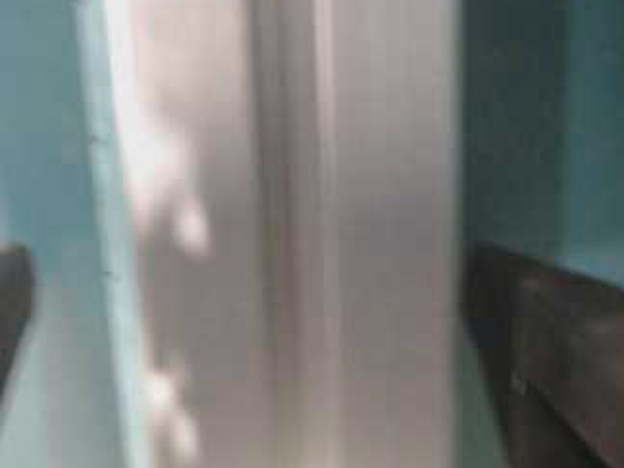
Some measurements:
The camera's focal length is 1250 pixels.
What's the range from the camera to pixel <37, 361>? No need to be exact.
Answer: 18 cm from the camera.
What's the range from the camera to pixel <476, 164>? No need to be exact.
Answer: 17 cm from the camera.
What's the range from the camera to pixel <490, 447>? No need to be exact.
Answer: 19 cm from the camera.
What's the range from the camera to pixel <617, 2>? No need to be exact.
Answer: 16 cm from the camera.
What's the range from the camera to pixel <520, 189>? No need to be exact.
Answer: 17 cm from the camera.
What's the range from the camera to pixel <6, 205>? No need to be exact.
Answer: 17 cm from the camera.
